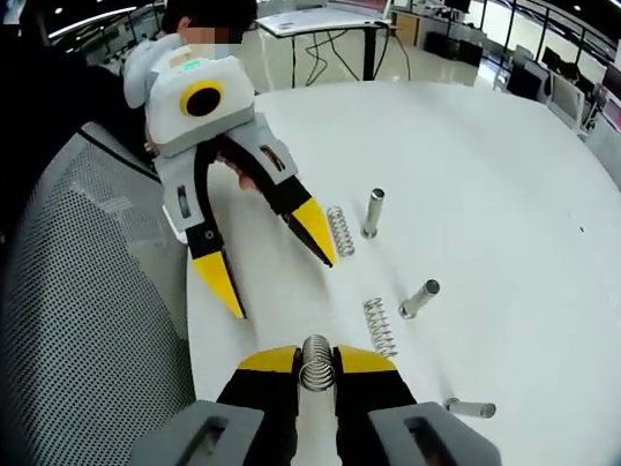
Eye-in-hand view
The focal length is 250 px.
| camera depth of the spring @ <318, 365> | 10 centimeters. |
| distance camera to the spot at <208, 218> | 16 centimeters. |
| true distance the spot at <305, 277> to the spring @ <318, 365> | 12 centimeters. |
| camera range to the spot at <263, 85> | 198 centimeters. |
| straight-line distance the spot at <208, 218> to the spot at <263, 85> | 232 centimeters. |
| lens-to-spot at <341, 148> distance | 32 centimeters. |
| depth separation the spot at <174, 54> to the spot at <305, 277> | 11 centimeters. |
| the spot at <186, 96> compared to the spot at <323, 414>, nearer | The spot at <186, 96>. |
